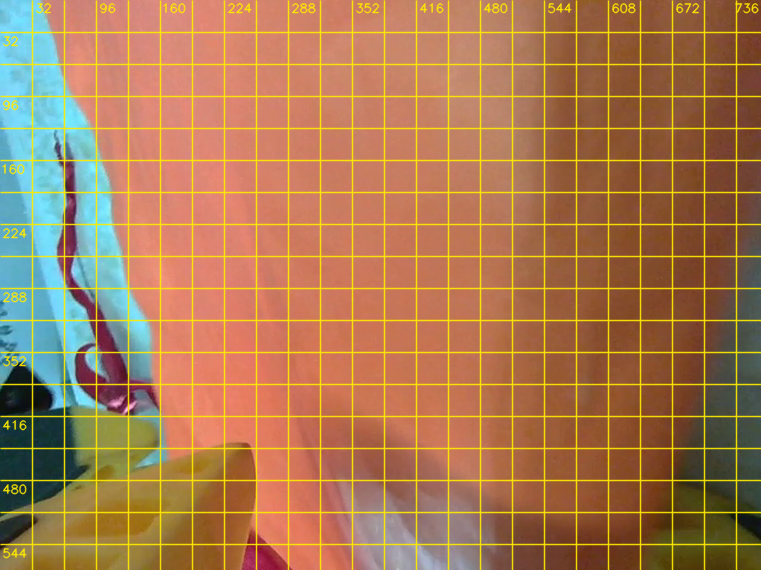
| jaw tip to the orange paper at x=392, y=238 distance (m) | 0.047 |
